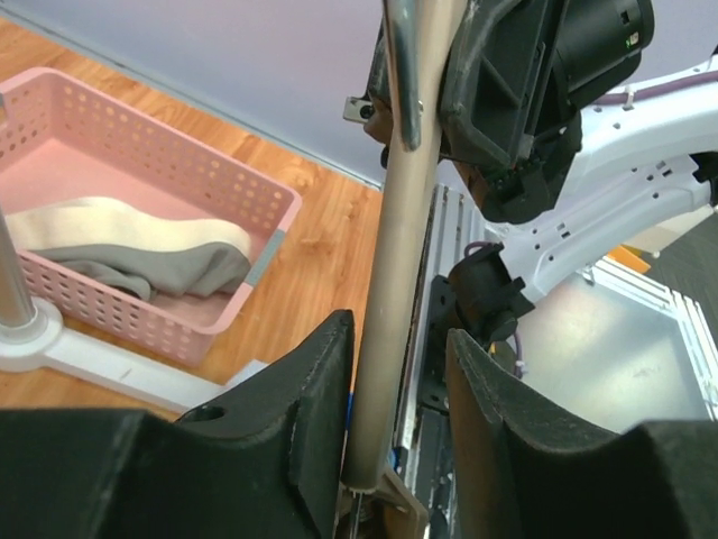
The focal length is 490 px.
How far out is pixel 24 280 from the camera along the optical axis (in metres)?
0.36

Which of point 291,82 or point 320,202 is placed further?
point 291,82

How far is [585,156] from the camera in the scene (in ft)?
1.08

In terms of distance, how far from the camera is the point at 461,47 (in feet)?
0.41

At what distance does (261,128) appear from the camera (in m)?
0.80

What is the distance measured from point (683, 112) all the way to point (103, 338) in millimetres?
510

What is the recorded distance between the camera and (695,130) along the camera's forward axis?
0.34 metres

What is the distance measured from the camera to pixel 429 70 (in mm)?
122

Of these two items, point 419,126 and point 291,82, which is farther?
point 291,82

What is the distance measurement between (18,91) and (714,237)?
385.1 cm

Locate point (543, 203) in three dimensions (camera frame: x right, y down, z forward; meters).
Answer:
(0.124, -0.044, 0.317)

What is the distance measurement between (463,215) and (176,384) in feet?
1.70

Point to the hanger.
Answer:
(390, 247)

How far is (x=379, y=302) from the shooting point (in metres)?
0.13

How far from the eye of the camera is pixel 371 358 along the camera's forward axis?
12.7 centimetres

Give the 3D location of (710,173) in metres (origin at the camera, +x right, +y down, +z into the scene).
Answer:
(0.306, -0.084, 0.394)

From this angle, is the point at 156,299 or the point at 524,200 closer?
the point at 524,200

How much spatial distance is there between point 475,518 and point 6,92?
0.56m
